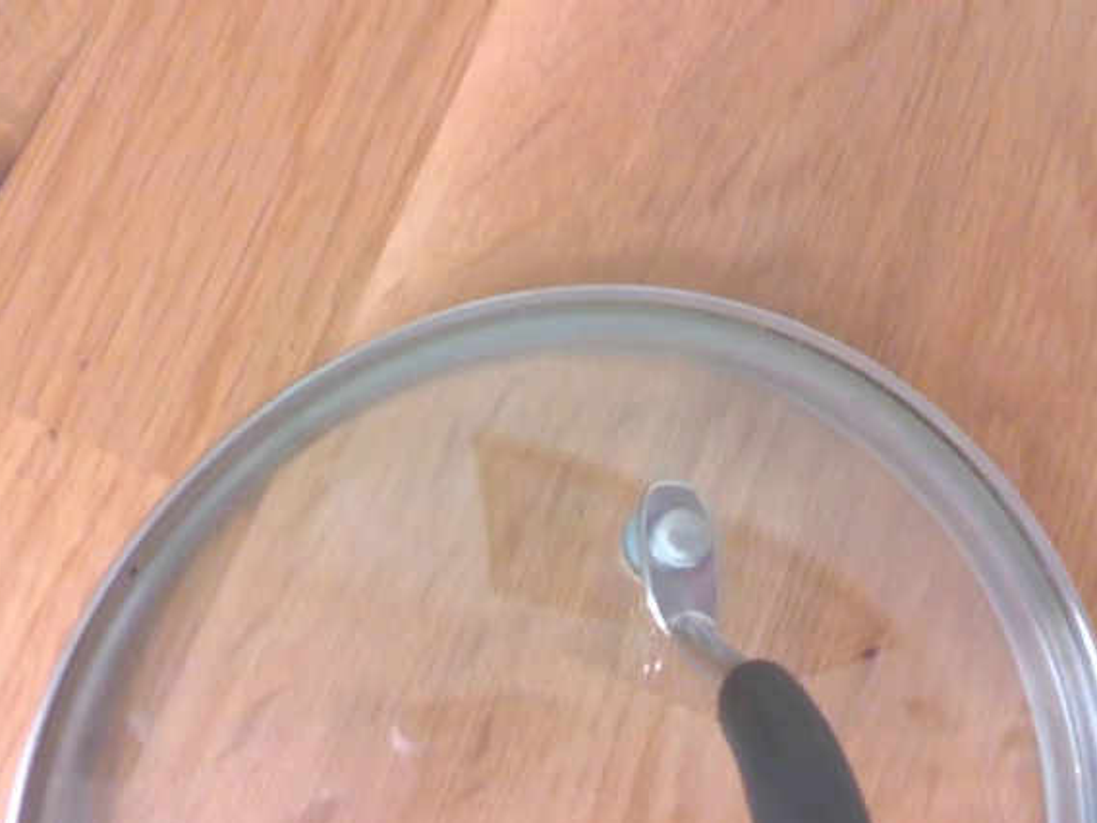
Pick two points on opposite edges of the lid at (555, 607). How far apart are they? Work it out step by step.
True size: about 14.7 cm
Opposite edges: (91, 608), (1077, 606)
Apparent size = sqrt((1077 - 91)^2 + (608 - 606)^2) = 986 px
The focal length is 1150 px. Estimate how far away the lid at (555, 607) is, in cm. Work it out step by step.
Distance from the camera = focal length * true size / apparent size = 1150 * 14.7 / 986 = 17.1 cm
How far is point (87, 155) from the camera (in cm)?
15.9
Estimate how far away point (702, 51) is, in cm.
18.6
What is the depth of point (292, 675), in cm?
16.1
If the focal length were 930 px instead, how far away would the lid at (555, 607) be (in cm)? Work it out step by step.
Distance from the camera = focal length * true size / apparent size = 930 * 14.7 / 986 = 13.9 cm
